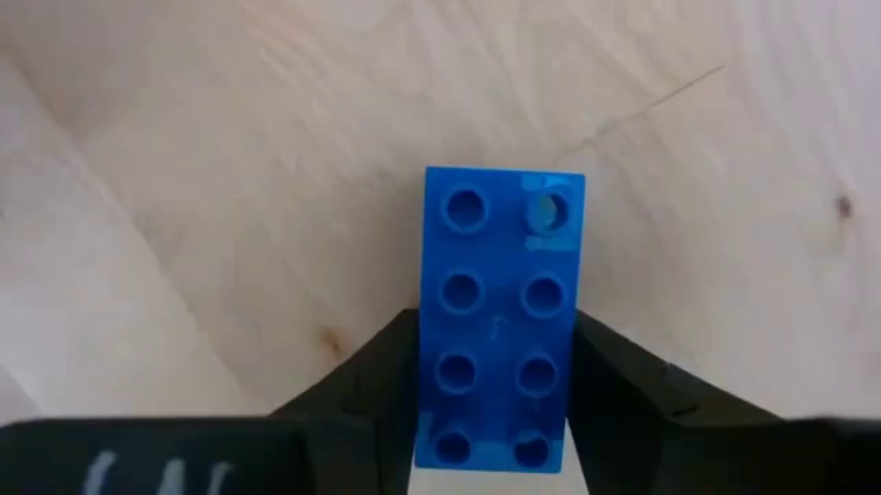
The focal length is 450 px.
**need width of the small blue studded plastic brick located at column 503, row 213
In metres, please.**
0.03 m

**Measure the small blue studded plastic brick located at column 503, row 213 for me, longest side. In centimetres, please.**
6 cm

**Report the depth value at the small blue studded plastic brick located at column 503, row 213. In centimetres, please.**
9 cm

